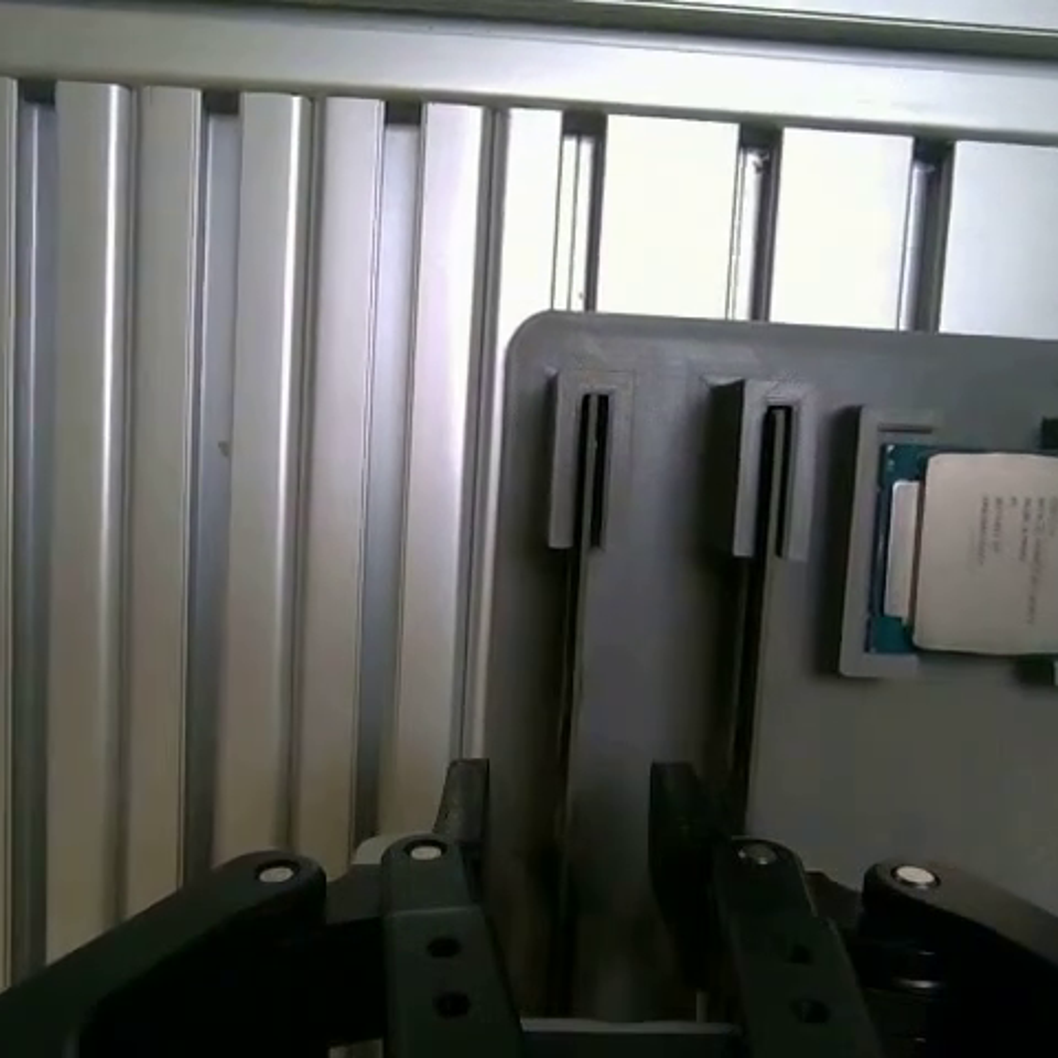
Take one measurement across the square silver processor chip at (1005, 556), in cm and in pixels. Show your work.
Physical size ≈ 4.2 cm
Edge pixels: (998, 652), (1013, 455)
Size in the image = √((1013 - 998)² + (652 - 455)²) = 198 px
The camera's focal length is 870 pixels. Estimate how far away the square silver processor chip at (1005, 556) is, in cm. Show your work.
Depth = focal length · physical size / size in the image = 870 · 4.2 / 198 = 18.5 cm
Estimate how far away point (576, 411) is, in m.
0.168
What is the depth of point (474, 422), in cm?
19.6
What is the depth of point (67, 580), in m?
0.196
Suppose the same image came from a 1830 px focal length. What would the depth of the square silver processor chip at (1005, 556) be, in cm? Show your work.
Depth = focal length · physical size / size in the image = 1830 · 4.2 / 198 = 38.8 cm
